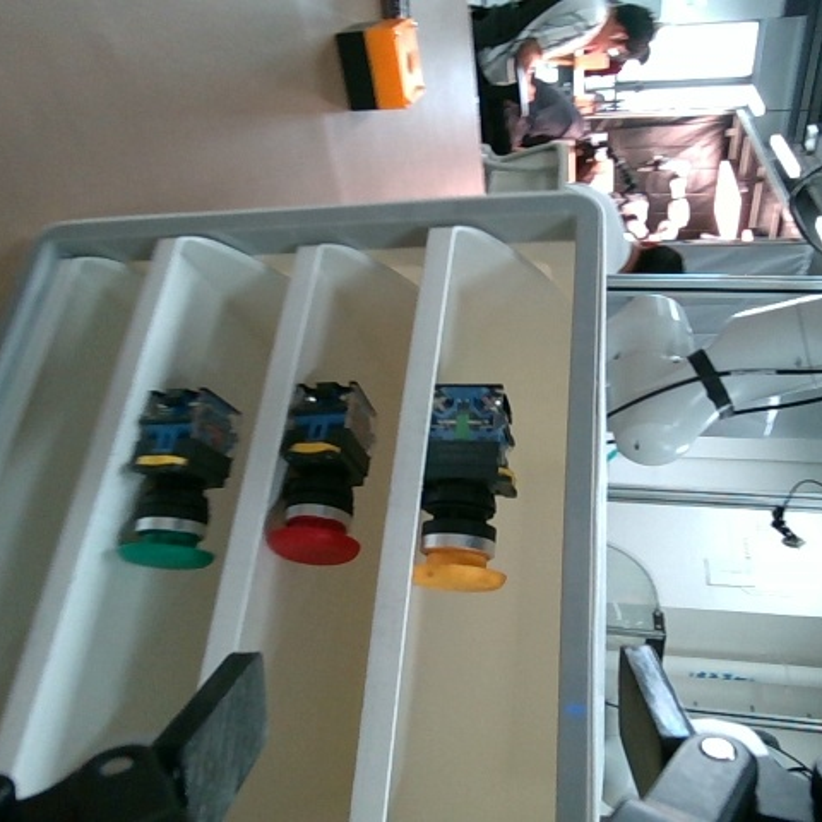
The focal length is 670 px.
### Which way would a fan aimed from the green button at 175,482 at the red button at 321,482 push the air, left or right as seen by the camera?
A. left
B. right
B

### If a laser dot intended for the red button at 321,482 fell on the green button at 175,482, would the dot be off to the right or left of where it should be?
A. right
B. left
B

